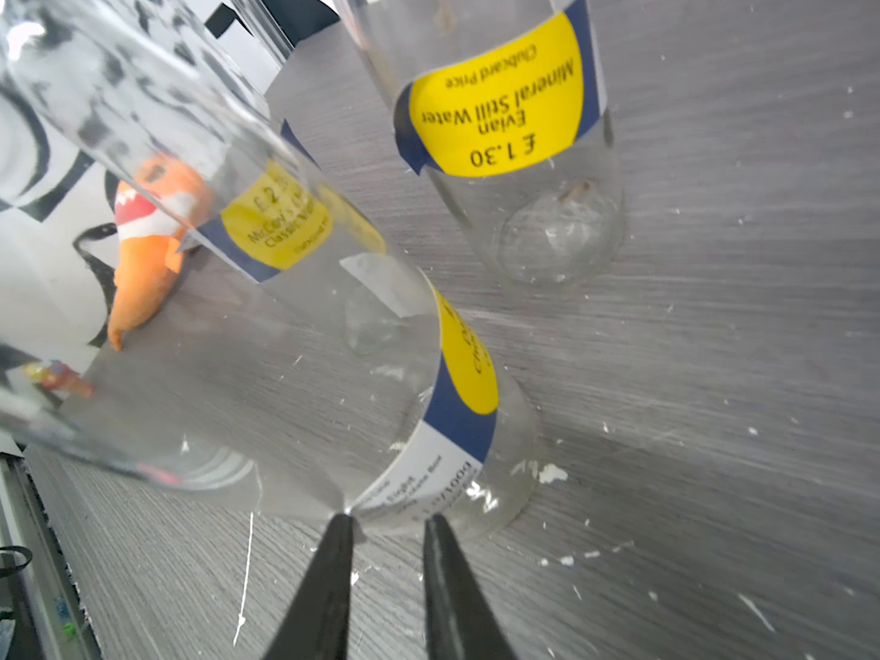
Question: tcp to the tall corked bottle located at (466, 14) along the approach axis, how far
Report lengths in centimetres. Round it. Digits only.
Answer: 6

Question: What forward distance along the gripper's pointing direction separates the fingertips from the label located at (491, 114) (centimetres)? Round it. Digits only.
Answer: 7

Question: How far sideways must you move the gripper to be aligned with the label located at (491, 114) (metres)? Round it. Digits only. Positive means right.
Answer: 0.03

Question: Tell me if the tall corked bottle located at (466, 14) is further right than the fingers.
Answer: Yes.

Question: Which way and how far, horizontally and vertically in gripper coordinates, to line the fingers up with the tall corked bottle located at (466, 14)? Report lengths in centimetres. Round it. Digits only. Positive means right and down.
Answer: [2, -10]

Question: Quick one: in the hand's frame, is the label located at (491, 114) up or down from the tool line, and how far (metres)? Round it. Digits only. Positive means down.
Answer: -0.08

